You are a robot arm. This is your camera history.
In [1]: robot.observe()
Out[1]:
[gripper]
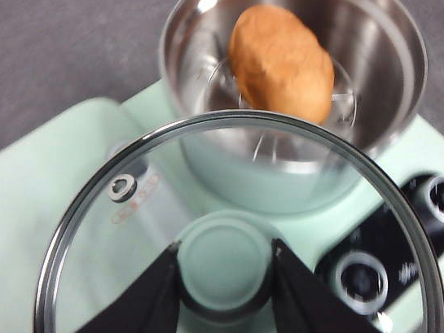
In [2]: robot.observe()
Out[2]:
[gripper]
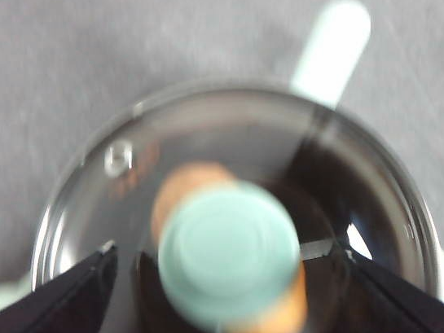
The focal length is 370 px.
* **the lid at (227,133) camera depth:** 0.180 meters.
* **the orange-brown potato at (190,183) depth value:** 0.171 meters.
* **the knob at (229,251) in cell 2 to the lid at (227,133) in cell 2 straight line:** 0.081 meters.
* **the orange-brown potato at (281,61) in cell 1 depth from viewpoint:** 0.221 meters.
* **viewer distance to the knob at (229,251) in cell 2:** 0.110 meters.
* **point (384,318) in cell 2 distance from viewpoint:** 0.088 meters.
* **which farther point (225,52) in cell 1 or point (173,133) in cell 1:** Point (225,52) in cell 1.
